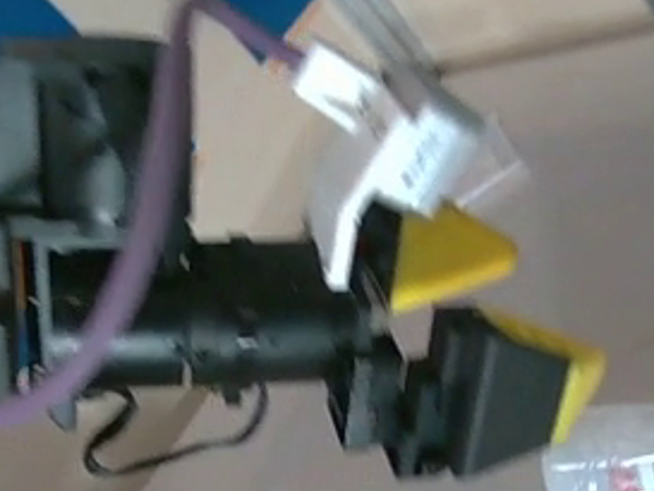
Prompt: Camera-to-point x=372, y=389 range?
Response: approx. 330mm

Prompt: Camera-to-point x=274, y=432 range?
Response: approx. 715mm

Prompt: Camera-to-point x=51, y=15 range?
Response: approx. 804mm

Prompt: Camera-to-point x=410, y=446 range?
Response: approx. 327mm

